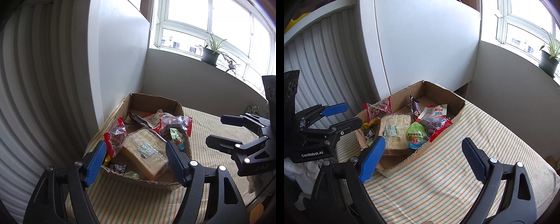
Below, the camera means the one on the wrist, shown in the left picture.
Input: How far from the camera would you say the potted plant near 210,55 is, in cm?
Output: 54.9 cm.
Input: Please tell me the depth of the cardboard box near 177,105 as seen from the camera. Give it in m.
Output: 0.319 m or so.
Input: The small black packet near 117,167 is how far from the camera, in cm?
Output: Depth: 18.8 cm.
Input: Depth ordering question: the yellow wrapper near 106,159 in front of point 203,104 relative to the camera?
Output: Yep.
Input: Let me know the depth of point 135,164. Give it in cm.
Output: I'd say 18.7 cm.
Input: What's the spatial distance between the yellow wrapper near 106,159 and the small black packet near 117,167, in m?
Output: About 0.026 m, straight-line.
